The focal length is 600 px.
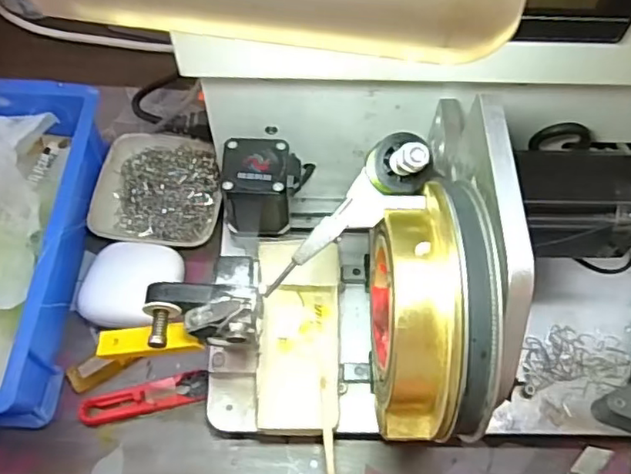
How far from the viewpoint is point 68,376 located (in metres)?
0.411

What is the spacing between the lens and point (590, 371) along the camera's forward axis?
1.327ft

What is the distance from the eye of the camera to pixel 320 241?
282mm

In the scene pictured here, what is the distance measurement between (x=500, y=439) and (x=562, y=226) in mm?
149

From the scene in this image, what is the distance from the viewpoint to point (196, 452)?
0.398 metres

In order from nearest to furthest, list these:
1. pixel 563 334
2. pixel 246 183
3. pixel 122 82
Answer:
pixel 246 183 → pixel 563 334 → pixel 122 82

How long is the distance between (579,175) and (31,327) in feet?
1.161

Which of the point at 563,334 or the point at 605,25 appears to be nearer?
the point at 605,25

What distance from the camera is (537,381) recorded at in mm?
400

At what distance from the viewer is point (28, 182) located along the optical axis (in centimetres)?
46.9

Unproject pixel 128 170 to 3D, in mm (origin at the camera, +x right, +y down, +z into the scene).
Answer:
(-152, -54, 486)

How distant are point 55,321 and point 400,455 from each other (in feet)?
0.812

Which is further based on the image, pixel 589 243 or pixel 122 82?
pixel 122 82

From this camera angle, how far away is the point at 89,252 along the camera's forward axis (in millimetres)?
462

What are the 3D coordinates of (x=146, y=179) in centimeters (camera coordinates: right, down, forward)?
(-13.5, -4.6, 47.9)

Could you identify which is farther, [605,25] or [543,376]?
[543,376]

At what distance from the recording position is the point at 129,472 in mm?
393

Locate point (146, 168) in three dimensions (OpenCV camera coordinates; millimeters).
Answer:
(-137, -56, 484)

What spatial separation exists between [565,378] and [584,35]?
9.24 inches

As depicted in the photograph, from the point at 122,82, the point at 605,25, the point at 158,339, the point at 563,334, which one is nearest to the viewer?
the point at 605,25

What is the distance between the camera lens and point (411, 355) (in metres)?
0.246

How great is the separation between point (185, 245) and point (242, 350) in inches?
4.05

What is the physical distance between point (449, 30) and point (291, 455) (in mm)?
356
